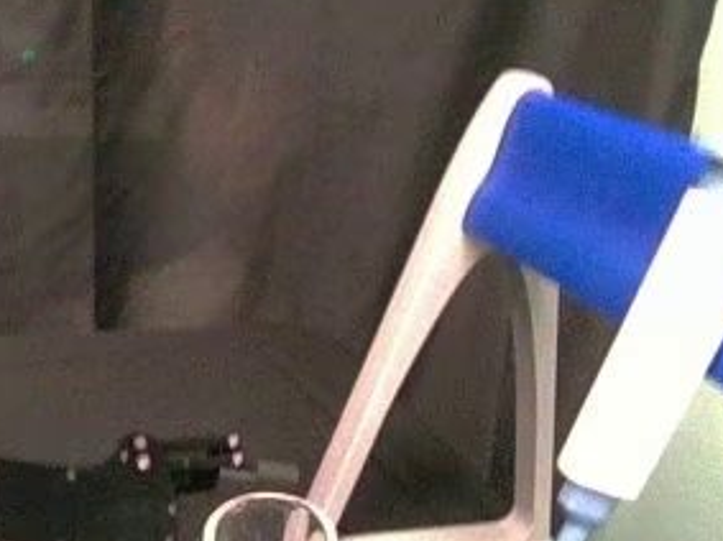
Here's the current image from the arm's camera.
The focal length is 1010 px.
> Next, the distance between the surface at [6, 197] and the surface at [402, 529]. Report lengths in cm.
38.2 centimeters
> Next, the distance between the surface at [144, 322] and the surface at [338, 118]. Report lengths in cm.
23.1 centimeters
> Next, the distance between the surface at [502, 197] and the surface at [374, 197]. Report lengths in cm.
40.2 centimeters
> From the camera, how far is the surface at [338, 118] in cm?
83.0 centimeters
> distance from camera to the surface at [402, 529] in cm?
61.4 centimeters
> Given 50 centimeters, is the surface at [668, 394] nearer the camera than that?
Yes
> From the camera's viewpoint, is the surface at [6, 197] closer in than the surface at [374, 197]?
Yes
